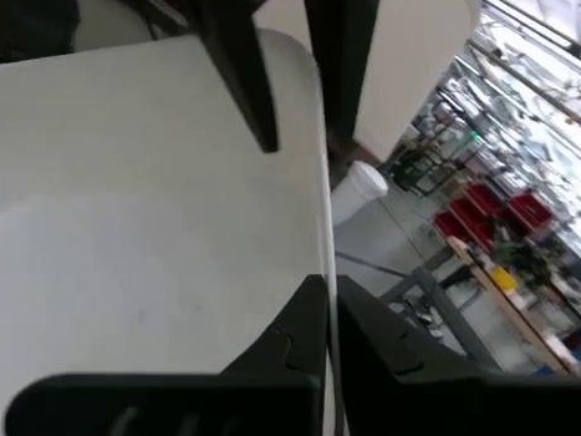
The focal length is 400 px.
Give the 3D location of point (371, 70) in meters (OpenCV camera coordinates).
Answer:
(0.089, -0.163, 0.445)

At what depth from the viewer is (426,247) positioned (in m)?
4.826

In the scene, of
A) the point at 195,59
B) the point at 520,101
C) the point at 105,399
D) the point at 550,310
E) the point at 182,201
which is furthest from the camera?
the point at 520,101

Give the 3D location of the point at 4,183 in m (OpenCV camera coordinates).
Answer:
(-0.141, -0.017, 0.194)

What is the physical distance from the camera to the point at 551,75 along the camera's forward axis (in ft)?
14.330

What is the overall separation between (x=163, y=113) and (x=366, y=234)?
4119mm

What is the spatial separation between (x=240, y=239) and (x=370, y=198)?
10.750ft

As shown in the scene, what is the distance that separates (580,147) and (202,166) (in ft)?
16.994

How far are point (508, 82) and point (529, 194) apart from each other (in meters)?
1.369

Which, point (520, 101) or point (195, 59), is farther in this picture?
point (520, 101)

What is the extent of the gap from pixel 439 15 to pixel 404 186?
16.739ft

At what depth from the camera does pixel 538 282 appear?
9.473ft

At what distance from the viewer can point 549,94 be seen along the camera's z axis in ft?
14.450

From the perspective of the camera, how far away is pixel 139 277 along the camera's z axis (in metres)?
0.177

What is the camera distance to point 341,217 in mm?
3524

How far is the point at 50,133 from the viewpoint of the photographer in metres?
0.179

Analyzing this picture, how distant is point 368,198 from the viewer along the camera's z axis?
336.0 cm

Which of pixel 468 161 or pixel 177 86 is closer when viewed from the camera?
pixel 177 86

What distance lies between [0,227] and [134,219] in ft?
0.260

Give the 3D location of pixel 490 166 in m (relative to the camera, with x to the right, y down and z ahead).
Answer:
(2.386, -0.614, 4.792)

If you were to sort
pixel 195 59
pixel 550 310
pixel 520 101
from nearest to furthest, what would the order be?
pixel 195 59, pixel 550 310, pixel 520 101

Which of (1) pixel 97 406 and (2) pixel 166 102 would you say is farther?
(2) pixel 166 102

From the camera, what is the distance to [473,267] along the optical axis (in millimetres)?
2589
